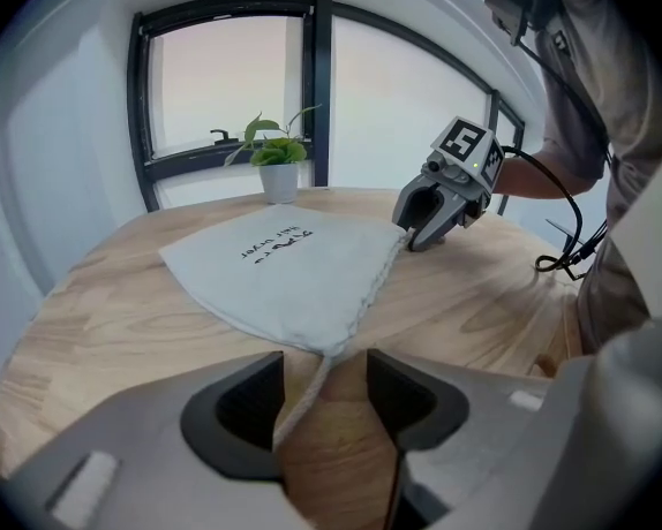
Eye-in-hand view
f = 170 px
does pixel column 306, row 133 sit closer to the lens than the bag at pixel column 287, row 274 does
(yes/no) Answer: no
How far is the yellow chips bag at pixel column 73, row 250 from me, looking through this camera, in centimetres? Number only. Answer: yellow chips bag not found
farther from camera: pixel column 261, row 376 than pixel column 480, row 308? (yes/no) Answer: no
